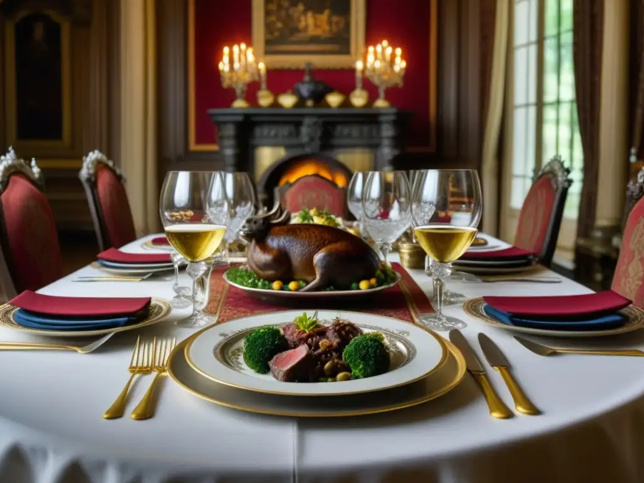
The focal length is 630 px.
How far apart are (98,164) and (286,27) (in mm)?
2806

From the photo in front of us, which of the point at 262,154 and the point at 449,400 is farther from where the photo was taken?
the point at 262,154

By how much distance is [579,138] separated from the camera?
12.2 ft

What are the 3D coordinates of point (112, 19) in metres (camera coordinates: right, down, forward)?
(-1.62, -1.72, 4.91)

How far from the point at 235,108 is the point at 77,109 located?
1775 millimetres

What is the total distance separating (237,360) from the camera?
692 mm

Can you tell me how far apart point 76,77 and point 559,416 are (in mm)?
5381

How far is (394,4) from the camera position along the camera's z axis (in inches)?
183

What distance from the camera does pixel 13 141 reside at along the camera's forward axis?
530 centimetres

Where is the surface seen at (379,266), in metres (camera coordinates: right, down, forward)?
(0.10, 0.04, 1.10)

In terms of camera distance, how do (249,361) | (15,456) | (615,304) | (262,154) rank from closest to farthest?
(15,456) < (249,361) < (615,304) < (262,154)

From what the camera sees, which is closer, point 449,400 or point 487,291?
point 449,400

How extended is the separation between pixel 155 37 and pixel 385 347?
4577 mm

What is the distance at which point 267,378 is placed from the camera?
0.64 meters

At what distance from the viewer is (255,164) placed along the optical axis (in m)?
4.43

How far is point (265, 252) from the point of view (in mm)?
1071

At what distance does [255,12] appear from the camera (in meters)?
4.62

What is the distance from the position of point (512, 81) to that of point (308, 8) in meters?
1.57

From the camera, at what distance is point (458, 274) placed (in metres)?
1.40

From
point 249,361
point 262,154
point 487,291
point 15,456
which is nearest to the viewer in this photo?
point 15,456

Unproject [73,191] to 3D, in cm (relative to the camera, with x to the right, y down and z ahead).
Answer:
(-204, -41, 518)

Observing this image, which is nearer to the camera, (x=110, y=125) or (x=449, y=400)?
(x=449, y=400)

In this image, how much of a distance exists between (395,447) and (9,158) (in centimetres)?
155
